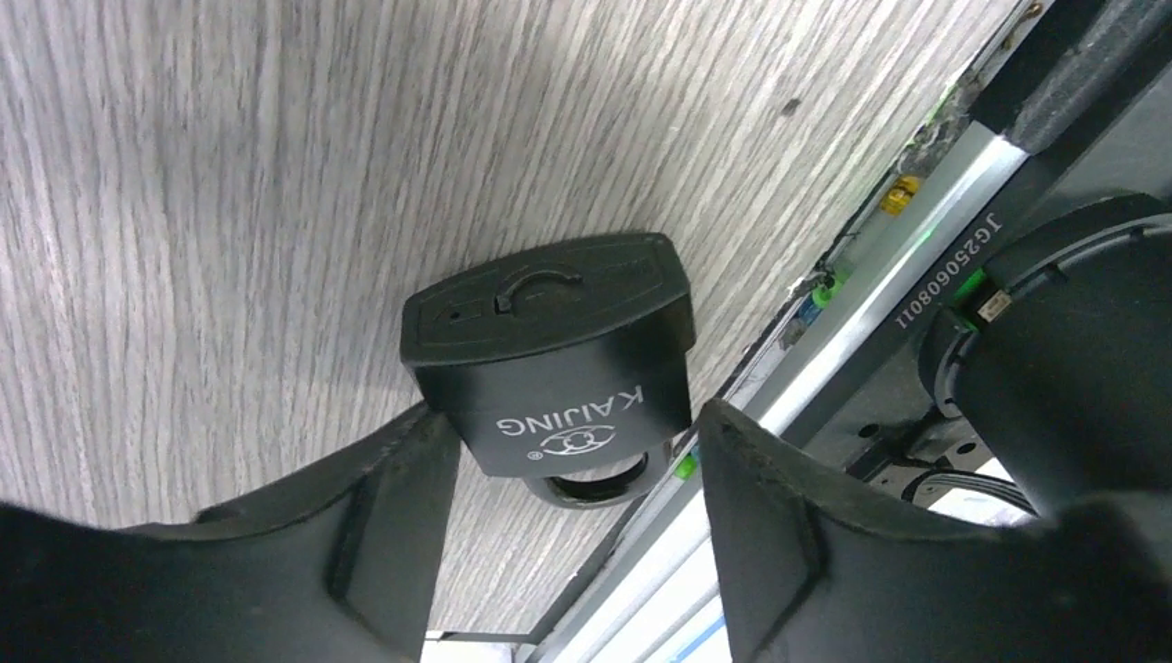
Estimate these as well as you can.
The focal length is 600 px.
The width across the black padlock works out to 53 millimeters.
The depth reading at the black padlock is 110 millimeters.
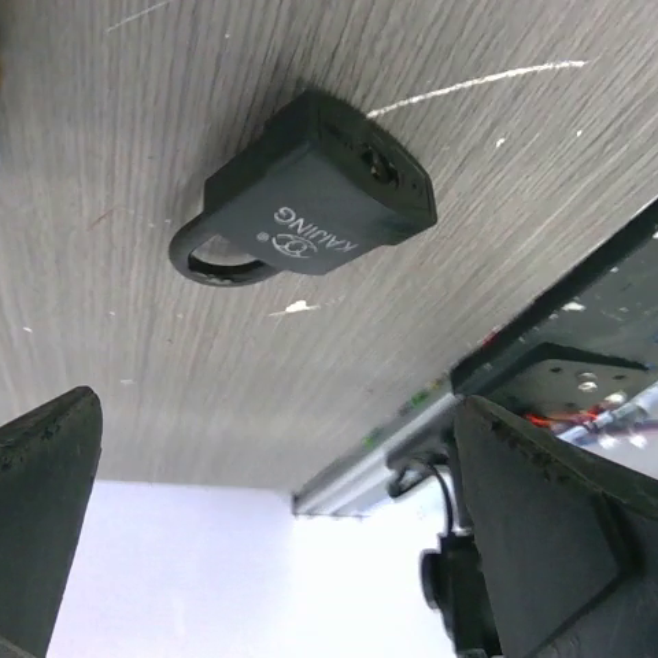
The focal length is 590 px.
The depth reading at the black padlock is 156 millimeters.
